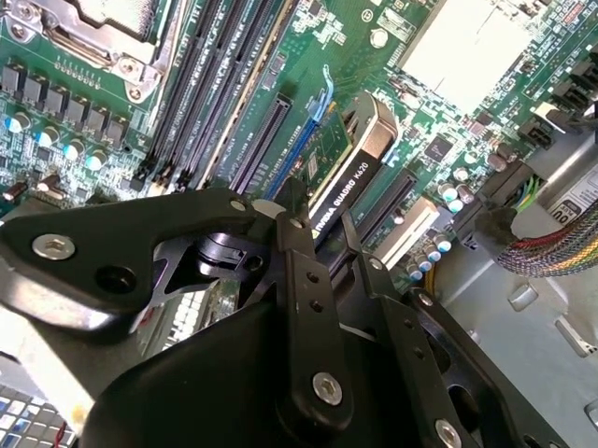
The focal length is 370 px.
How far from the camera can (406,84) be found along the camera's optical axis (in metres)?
0.184

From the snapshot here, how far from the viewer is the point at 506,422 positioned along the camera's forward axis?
0.080 meters

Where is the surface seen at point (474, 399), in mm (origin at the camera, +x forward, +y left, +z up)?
(91, -44, -44)

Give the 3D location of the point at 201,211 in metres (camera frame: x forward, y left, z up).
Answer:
(0.097, 0.025, 0.003)

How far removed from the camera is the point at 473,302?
20.8 cm

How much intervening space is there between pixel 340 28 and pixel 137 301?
157mm

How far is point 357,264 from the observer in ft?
0.405

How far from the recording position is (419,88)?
18.5 cm

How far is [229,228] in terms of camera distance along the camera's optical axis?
0.333 ft

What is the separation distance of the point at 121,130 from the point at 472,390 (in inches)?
7.49

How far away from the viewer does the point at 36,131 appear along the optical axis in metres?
0.198

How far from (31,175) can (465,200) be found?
249mm

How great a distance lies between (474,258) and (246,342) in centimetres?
18.7

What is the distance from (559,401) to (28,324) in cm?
18.3

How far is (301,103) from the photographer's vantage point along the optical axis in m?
0.190

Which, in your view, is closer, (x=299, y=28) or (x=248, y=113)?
(x=299, y=28)

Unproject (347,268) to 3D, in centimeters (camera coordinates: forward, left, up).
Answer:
(12.6, -1.7, -1.5)

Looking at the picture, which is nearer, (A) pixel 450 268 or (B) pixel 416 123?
(B) pixel 416 123

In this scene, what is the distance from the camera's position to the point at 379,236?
0.230 meters

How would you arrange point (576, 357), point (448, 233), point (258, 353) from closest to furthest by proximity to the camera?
point (258, 353) < point (576, 357) < point (448, 233)

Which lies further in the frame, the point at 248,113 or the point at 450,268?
the point at 450,268

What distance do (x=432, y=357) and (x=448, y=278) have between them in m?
0.158

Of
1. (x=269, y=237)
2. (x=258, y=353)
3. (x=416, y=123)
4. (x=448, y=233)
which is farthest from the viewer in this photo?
(x=448, y=233)
